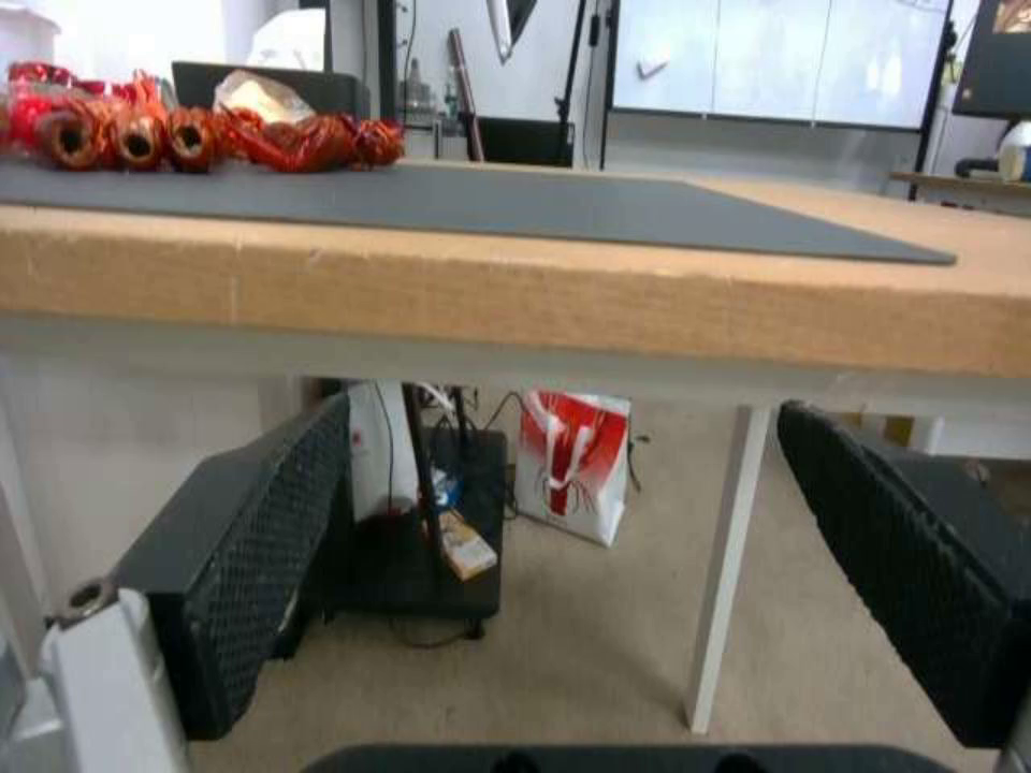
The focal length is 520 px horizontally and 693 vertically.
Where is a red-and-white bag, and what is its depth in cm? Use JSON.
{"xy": [570, 463], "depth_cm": 135.6}
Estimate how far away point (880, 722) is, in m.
0.99
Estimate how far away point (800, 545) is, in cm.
145.2
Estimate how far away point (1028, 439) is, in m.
1.30
